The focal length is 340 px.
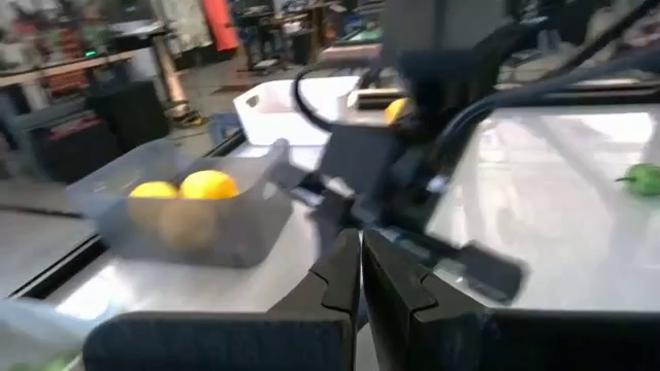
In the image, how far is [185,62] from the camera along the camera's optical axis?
15.552 feet

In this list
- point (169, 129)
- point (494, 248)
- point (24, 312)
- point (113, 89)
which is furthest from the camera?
point (169, 129)

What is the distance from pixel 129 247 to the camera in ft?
1.092

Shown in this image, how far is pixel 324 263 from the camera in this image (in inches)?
3.08

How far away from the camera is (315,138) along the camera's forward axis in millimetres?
536

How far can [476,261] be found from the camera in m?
0.181

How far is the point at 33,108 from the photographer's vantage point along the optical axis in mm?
2796

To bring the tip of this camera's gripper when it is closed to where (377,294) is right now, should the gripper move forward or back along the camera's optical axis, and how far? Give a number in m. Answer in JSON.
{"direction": "back", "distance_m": 0.030}

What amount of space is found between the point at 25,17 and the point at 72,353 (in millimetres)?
3955

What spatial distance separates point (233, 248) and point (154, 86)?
356.8 centimetres

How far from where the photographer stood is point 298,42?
510.6 centimetres

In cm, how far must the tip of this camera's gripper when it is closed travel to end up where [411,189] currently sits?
8.9

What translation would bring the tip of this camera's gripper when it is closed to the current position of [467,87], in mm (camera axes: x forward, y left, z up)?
(80, -67, 77)

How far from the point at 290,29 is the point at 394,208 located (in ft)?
17.773

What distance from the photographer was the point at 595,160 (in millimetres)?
413

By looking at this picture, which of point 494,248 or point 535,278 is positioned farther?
point 494,248

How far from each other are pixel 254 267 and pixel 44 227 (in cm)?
257.9

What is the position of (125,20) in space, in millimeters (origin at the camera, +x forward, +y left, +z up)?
(3427, 2147, 1748)

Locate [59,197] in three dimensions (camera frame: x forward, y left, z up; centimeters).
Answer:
(252.5, 208.6, -6.7)

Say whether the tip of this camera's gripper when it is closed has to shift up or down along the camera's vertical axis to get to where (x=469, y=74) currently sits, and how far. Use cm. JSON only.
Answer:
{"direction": "up", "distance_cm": 8.1}

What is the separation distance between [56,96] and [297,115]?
3.731 metres

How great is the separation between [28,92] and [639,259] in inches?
151.35

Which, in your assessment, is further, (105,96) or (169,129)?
(169,129)

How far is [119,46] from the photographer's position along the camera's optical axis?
11.149 ft

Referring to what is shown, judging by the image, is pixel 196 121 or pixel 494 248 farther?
pixel 196 121

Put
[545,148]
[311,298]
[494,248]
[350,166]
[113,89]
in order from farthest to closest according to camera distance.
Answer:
[113,89] → [545,148] → [494,248] → [350,166] → [311,298]

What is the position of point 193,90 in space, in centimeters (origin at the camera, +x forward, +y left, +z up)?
(473.2, 197.7, 140.1)
